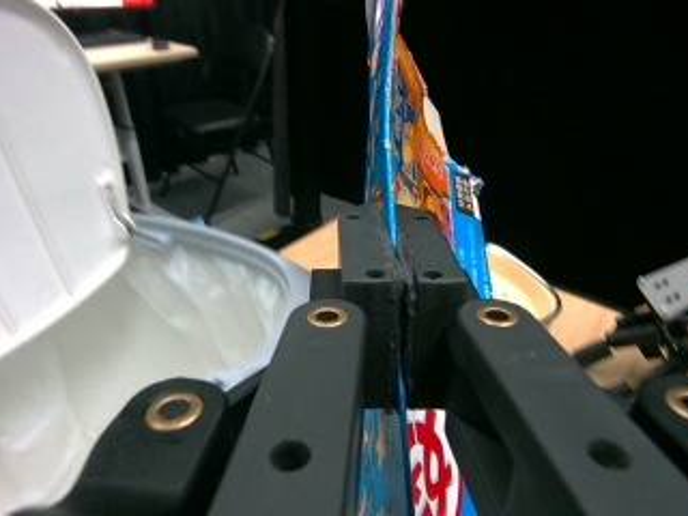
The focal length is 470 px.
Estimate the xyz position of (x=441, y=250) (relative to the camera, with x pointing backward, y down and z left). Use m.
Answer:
(-0.097, -0.002, -0.020)

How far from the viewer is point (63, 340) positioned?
10.43 inches

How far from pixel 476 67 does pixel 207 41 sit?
5.424 feet

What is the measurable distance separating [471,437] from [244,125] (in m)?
2.079

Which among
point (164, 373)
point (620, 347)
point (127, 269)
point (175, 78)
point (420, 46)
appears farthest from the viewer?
point (175, 78)

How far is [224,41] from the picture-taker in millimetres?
2333

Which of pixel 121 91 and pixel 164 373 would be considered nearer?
pixel 164 373

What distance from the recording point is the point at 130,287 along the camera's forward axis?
0.915 ft

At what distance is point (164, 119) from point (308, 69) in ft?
3.145

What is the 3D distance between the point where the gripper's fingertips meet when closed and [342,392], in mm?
54

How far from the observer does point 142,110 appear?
2.151 meters

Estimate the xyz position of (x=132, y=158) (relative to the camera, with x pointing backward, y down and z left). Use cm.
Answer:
(-205.6, -43.9, 92.8)

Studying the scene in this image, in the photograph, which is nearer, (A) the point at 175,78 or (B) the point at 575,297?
(B) the point at 575,297

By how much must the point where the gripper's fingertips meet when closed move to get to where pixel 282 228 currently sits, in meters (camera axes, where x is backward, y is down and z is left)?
(-1.891, -0.126, 0.272)

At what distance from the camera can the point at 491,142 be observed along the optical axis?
1.214 m

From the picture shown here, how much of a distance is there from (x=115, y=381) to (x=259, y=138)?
200.9 cm

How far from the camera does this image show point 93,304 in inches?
10.64

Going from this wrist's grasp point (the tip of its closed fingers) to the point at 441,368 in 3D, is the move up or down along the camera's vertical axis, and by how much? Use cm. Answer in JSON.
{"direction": "down", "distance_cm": 1.9}

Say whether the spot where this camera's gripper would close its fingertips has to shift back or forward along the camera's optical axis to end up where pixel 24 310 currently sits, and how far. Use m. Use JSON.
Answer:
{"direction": "forward", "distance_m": 0.117}

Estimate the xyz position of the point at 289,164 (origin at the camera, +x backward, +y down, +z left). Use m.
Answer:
(-1.729, -0.345, 0.201)

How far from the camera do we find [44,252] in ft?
0.762

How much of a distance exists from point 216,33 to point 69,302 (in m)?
2.446

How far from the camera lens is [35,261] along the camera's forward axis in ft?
0.751

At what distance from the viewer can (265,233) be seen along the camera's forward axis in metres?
2.029

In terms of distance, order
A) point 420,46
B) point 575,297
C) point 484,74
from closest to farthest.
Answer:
point 575,297 < point 484,74 < point 420,46

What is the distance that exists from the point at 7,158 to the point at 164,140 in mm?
2249

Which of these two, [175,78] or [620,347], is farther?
[175,78]
